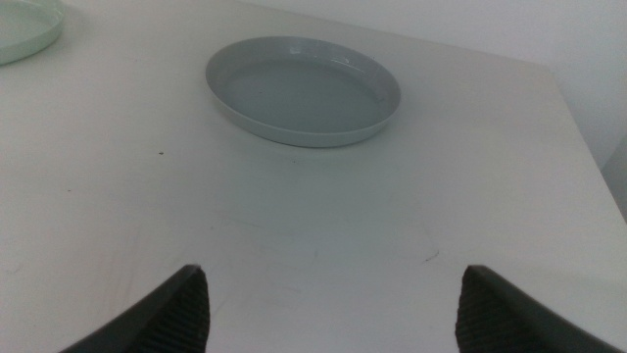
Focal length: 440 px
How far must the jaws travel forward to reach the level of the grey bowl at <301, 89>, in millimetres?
Around 341 millimetres forward.

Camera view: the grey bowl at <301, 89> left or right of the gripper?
From what I can see, left.

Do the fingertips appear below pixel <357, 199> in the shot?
Yes.

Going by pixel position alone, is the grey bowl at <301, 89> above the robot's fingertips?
Yes.

